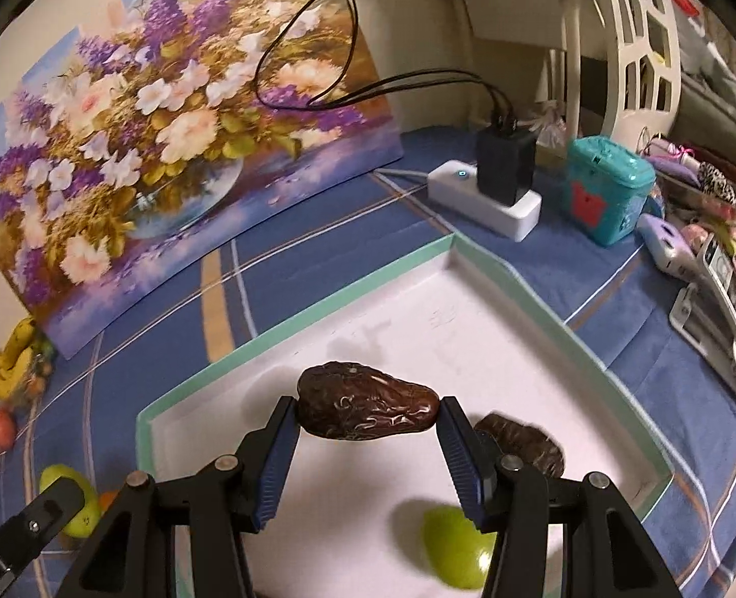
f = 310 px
Of the two, the wrinkled brown date located at (368, 405) and the white power strip located at (484, 200), the farther is the white power strip.
Of the green fruit located at (456, 551) and the teal box located at (608, 196), the one farther from the camera is the teal box.
Of the white tray located at (317, 306) and the spot at pixel (245, 293), nearest the camera position is the white tray located at (317, 306).
Checking the spot at pixel (288, 443) against the spot at pixel (224, 346), the farther from the camera turns out to be the spot at pixel (224, 346).
The distance between the camera and the spot at pixel (383, 285) comes out to 9.0in.
Subtracting the depth of the spot at pixel (154, 135) from that of the spot at pixel (584, 114) gives 6.4in.
